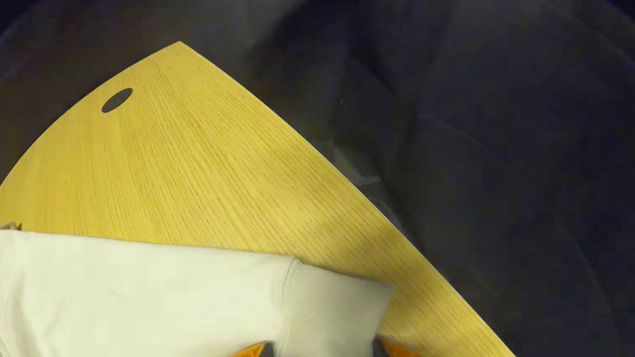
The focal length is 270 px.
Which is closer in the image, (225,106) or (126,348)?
(126,348)

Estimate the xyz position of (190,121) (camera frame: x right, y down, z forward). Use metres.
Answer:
(-0.123, -0.068, 0.236)

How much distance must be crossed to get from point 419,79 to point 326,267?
400mm

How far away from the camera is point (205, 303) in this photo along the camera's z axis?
13.0cm

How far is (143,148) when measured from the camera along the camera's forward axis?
22.3 centimetres

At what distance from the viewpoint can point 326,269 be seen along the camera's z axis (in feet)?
0.480

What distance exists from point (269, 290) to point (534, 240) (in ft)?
1.375

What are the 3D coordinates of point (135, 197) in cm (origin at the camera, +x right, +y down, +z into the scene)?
(-15.6, 1.1, 18.9)

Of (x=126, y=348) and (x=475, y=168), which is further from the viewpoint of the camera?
(x=475, y=168)

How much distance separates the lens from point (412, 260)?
0.482 ft

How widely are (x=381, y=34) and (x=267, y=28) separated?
226 mm

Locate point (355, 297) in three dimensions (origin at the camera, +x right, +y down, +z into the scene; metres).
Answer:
(0.021, 0.073, 0.131)

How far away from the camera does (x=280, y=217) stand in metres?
0.169

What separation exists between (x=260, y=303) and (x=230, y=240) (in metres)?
0.053

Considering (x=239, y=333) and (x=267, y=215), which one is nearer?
(x=239, y=333)

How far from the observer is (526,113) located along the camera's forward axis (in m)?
0.270

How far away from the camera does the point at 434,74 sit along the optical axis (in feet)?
1.234

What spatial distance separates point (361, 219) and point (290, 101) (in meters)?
0.546

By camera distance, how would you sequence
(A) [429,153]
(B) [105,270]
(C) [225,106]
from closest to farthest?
(B) [105,270]
(C) [225,106]
(A) [429,153]

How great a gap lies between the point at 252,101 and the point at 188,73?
0.146 metres

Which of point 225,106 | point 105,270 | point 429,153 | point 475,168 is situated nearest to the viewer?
point 105,270

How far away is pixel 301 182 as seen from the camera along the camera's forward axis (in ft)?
0.603

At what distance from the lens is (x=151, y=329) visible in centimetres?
11.7
